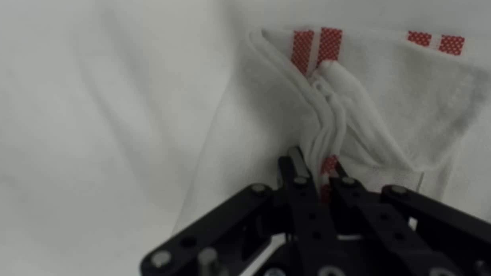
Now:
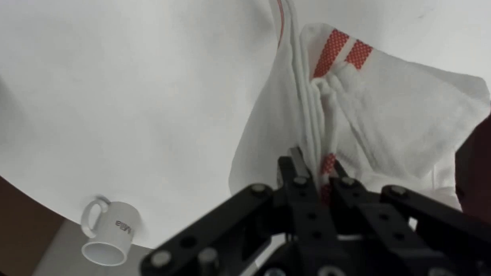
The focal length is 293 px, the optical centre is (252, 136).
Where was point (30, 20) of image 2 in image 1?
out of view
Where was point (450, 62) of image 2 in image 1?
out of view
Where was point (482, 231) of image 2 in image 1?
on the gripper
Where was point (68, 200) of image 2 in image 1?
out of view
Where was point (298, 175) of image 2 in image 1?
on the gripper
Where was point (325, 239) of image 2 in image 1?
on the gripper
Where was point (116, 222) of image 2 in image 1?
out of view
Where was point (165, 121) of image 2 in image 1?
hidden
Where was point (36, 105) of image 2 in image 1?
out of view
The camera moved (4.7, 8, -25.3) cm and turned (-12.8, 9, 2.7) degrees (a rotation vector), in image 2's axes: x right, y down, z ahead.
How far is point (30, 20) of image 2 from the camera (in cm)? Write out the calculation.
Same point in image 1: out of view, so can't triangulate
Depth: about 40.1 cm
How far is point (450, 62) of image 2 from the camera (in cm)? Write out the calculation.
Same point in image 1: out of view, so can't triangulate
Depth: about 42.9 cm
